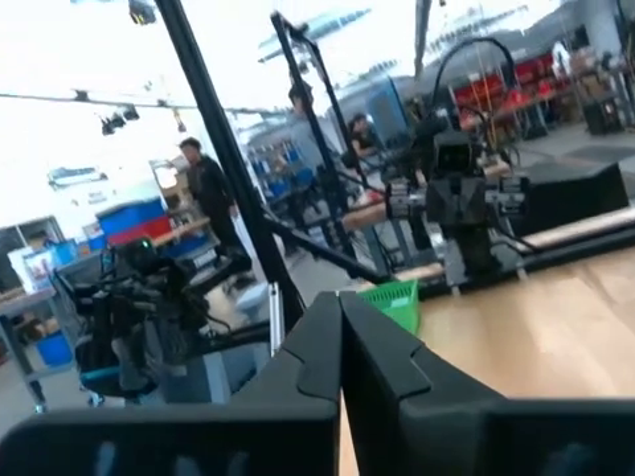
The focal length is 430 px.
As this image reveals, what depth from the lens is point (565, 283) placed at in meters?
0.63

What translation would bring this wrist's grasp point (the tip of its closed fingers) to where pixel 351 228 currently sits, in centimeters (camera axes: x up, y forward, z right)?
(6.5, 192.9, 15.0)

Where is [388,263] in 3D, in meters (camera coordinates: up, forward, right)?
(-0.123, 2.073, 0.336)

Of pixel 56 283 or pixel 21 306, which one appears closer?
pixel 56 283

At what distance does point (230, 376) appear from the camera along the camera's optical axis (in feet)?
4.35

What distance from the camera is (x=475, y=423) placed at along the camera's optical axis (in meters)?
0.04

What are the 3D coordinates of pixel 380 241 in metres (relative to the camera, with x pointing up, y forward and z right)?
(-0.015, 2.081, 0.300)

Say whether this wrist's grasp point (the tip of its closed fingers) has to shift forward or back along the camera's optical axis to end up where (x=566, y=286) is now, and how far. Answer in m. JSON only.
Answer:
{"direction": "forward", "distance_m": 0.509}

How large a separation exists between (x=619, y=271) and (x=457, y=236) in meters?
0.23

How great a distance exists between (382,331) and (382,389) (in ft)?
0.05

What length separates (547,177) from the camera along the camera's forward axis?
8.343 feet

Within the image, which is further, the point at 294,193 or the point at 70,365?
the point at 70,365

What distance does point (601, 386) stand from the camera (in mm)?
407

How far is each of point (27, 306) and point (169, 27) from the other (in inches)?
121.49

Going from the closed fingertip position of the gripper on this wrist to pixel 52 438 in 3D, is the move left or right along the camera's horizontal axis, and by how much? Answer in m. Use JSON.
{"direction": "left", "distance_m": 0.028}

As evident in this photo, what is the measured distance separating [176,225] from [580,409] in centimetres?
436.0

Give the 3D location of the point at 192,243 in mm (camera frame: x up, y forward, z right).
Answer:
(-59, 4314, -1273)

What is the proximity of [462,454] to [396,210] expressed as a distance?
23.08 inches

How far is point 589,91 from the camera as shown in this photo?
5.33m

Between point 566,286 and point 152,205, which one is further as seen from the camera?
point 152,205

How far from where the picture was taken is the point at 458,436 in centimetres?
4.4

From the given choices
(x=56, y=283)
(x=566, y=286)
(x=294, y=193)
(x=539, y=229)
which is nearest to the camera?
(x=566, y=286)

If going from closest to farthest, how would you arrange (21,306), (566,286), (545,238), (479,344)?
(479,344) < (566,286) < (545,238) < (21,306)

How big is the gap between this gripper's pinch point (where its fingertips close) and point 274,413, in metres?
0.07

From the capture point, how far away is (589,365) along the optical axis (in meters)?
0.44

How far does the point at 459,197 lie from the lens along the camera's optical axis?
553mm

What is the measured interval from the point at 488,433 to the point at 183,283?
2.977 ft
